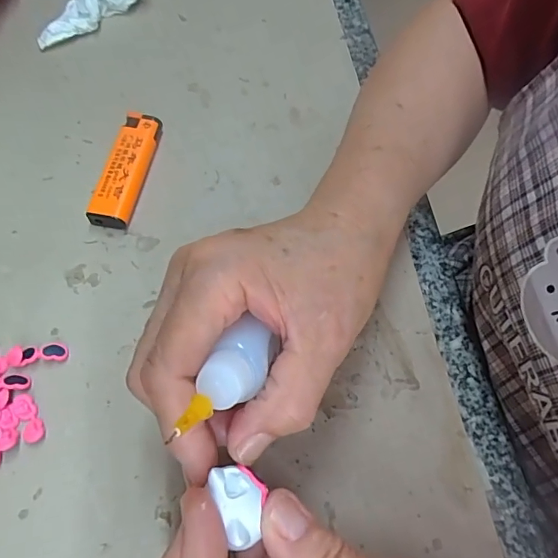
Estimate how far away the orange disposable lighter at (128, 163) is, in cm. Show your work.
Opposite edges: (145, 114), (104, 227)
Real span ≈ 7.4 cm
Span in the image = √((145 − 104)² + (227 − 114)²) = 120 px
Focal length ≈ 460 px
Depth = focal length × real span ÷ span in the image = 460 × 7.4 ÷ 120 = 28.4 cm
